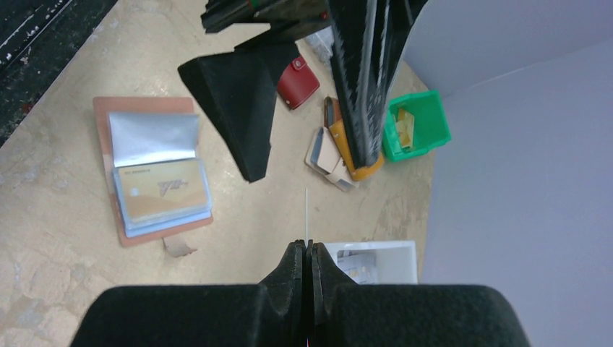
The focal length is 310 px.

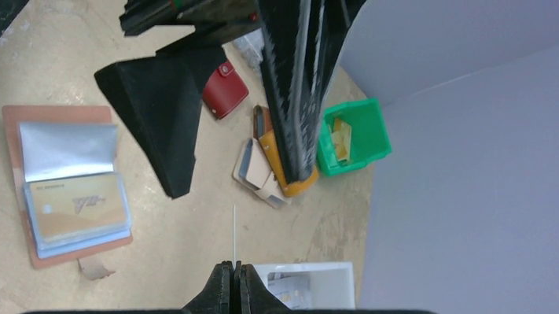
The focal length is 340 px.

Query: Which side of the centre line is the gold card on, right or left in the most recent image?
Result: left
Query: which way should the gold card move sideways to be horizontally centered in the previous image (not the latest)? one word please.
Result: right
